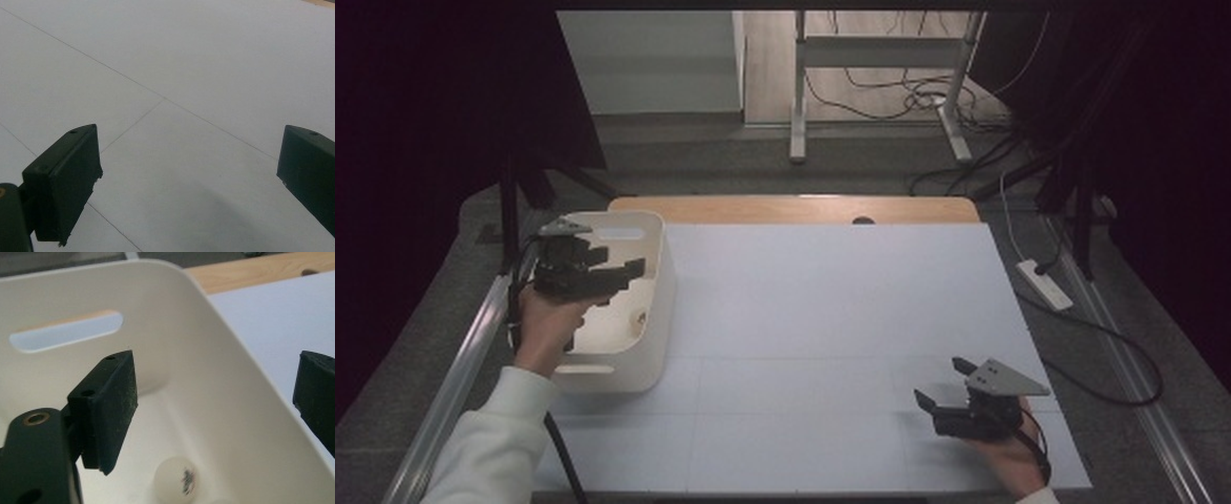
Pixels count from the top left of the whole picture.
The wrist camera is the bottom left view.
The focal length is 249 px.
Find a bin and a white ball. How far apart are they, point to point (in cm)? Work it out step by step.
Bin: pixel (73, 299), depth ≈ 17.8 cm
White ball: pixel (176, 479), depth ≈ 23.3 cm
Difference in the image plane ≈ 16.4 cm
Depth difference = 23.3 - 17.8 = 5.5 cm
Total distance = sqrt(difference in the image plane^2 + depth difference^2) = sqrt(16.4^2 + 5.5^2) = 17.3 cm
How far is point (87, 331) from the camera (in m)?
0.315
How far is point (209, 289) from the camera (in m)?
0.437
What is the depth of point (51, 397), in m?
0.233
